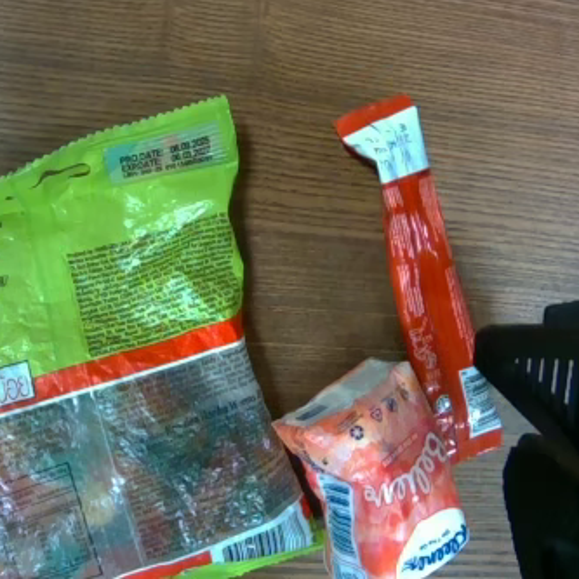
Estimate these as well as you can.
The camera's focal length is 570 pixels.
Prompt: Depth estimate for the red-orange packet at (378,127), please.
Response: 218 mm

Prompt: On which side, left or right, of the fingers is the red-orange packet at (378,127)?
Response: Right

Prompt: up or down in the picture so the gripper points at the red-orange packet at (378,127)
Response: Up

